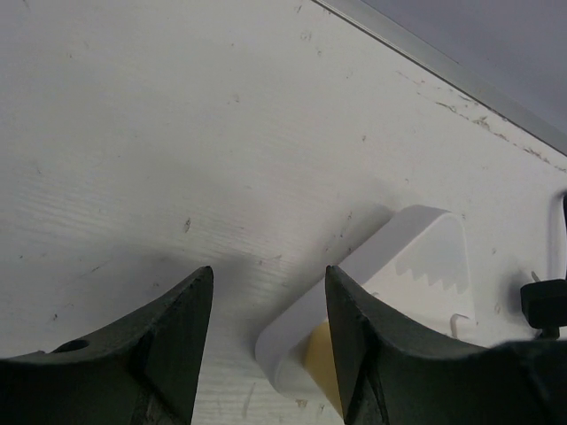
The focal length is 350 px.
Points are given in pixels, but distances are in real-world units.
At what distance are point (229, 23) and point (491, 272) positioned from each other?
0.864 feet

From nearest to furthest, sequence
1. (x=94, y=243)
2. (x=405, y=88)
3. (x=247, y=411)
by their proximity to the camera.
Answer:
(x=94, y=243) → (x=247, y=411) → (x=405, y=88)

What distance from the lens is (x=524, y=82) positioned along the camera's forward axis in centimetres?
29.2

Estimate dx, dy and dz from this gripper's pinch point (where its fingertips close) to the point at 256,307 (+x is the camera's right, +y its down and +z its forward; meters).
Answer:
(-0.010, 0.027, 0.043)

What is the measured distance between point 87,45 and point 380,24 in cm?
19.2

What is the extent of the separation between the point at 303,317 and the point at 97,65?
15.9 cm

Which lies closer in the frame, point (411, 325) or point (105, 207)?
point (411, 325)

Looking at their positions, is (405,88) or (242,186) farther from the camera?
(405,88)

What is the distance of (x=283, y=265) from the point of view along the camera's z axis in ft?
0.655

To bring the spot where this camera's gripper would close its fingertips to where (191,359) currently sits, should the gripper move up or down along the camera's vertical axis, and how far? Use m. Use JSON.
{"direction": "down", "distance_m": 0.022}

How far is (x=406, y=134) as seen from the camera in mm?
247

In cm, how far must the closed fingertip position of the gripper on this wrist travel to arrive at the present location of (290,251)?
5.4

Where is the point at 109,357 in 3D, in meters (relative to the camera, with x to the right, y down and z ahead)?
(-0.033, 0.026, 0.064)

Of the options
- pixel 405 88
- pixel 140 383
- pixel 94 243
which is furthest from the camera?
pixel 405 88

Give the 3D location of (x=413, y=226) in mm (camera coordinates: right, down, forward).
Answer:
(69, 6, 190)

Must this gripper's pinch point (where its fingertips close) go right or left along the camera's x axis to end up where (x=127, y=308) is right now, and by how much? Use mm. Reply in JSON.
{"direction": "left", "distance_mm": 69}

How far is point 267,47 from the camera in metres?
0.205

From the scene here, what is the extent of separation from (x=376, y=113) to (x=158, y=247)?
0.165 m

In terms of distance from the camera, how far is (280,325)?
173 mm

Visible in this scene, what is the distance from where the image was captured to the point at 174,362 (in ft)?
0.304

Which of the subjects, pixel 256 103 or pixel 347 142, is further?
pixel 347 142

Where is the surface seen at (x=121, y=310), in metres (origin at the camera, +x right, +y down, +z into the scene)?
(-0.080, 0.045, 0.163)

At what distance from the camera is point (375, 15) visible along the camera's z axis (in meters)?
0.247

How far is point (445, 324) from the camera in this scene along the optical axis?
0.624 ft

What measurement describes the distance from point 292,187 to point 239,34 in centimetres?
9.3

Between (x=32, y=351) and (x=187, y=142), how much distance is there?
4.63 inches

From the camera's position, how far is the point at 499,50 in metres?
0.266
